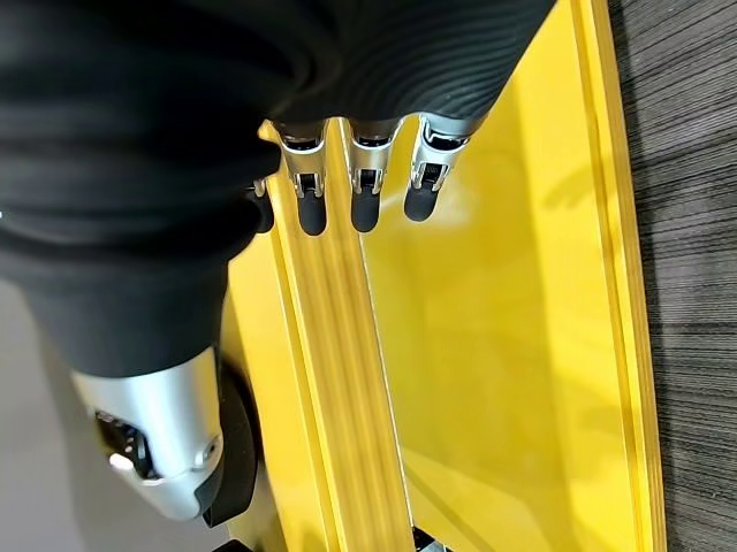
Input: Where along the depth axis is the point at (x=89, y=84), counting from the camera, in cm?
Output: around 3.9 cm
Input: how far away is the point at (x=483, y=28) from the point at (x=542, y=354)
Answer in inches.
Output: around 13.9 in
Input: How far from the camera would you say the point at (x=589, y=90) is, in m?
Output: around 0.285 m
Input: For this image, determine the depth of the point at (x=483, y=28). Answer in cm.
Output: around 6.4 cm
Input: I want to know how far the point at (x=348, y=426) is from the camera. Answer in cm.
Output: around 14.6 cm
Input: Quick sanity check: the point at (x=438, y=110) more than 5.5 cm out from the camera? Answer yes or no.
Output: yes
